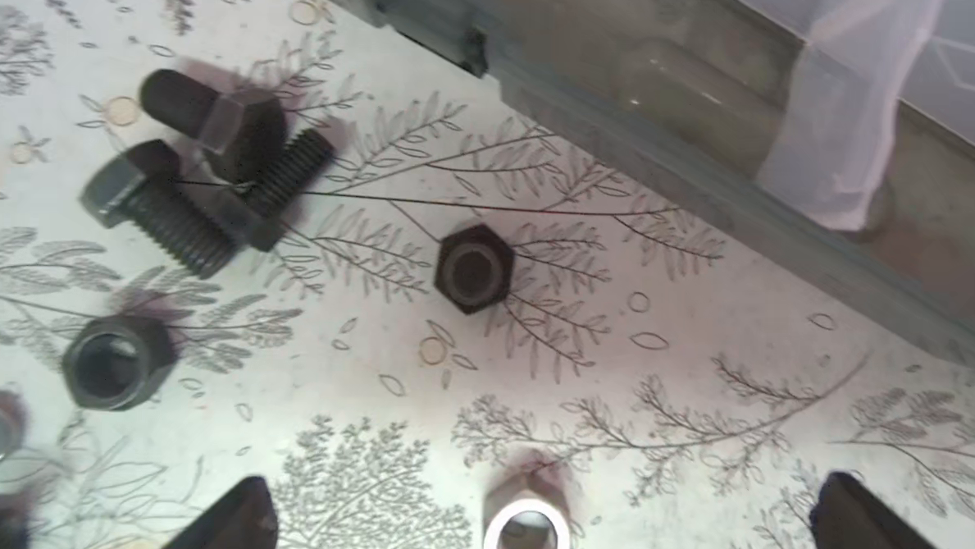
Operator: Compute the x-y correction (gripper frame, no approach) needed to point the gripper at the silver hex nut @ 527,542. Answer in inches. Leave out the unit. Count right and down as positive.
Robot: [-0.2, 2.6]
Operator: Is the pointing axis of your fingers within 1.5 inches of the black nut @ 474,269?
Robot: yes
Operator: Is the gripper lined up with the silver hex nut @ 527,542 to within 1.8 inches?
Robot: no
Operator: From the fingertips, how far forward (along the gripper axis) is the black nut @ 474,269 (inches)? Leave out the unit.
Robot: 2.7
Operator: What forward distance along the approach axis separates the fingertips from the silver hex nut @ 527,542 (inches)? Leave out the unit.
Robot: 1.5
